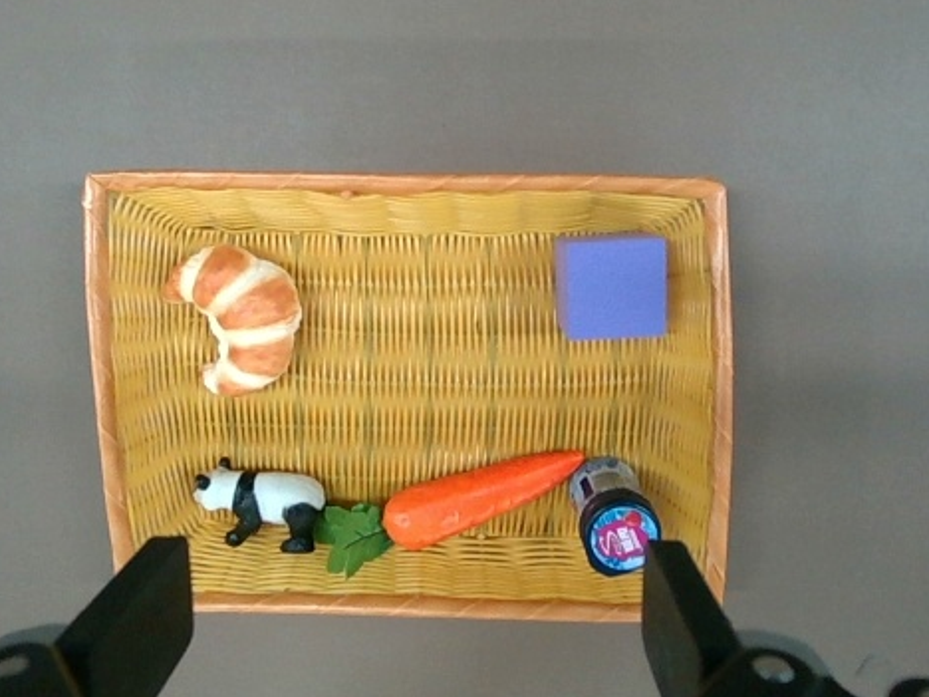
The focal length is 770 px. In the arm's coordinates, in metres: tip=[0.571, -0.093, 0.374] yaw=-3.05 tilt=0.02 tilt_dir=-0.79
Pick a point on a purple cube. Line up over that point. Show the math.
Purple cube: pixel (610, 277)
Where the gripper would land: (457, 345)
Offset right in the picture: about 0.095 m
Offset up in the picture: about 0.050 m
Picture right, in the arm's axes = (cos(yaw), sin(yaw)) = (cos(-3.05), sin(-3.05)) = (-0.996, -0.091)
Picture up, in the arm's axes = (-sin(yaw), cos(yaw)) = (0.091, -0.996)
Move = offset right * picture right + offset up * picture up = 0.095 * (-0.996, -0.091) + 0.050 * (0.091, -0.996) = (-0.090, -0.058) m
Target = tip + move = (0.571, -0.093) + (-0.090, -0.058) = (0.481, -0.151) m
Distance to move = sqrt((-0.090)^2 + (-0.058)^2) = 0.107 m
Already lined up (within 0.02 m)? 0.107 >= 0.02, so no
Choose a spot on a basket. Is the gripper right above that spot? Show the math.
Basket: pixel (433, 366)
Where the gripper would land: (457, 345)
Offset right in the picture: about -0.016 m
Offset up in the picture: about -0.015 m
Picture right, in the arm's axes = (cos(yaw), sin(yaw)) = (cos(-3.05), sin(-3.05)) = (-0.996, -0.091)
Picture up, in the arm's axes = (-sin(yaw), cos(yaw)) = (0.091, -0.996)
Move = offset right * picture right + offset up * picture up = -0.016 * (-0.996, -0.091) + (-0.015) * (0.091, -0.996) = (0.015, 0.016) m
Target = tip + move = (0.571, -0.093) + (0.015, 0.016) = (0.586, -0.077) m
Distance to move = sqrt(0.015^2 + 0.016^2) = 0.022 m
Lined up (within 0.02 m)? 0.022 >= 0.02, so no
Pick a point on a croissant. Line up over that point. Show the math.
Croissant: pixel (245, 294)
Where the gripper would land: (457, 345)
Offset right in the picture: about -0.132 m
Offset up in the picture: about 0.040 m
Picture right, in the arm's axes = (cos(yaw), sin(yaw)) = (cos(-3.05), sin(-3.05)) = (-0.996, -0.091)
Picture up, in the arm's axes = (-sin(yaw), cos(yaw)) = (0.091, -0.996)
Move = offset right * picture right + offset up * picture up = -0.132 * (-0.996, -0.091) + 0.040 * (0.091, -0.996) = (0.135, -0.028) m
Target = tip + move = (0.571, -0.093) + (0.135, -0.028) = (0.706, -0.121) m
Distance to move = sqrt(0.135^2 + (-0.028)^2) = 0.138 m
Already lined up (within 0.02 m)? 0.138 >= 0.02, so no
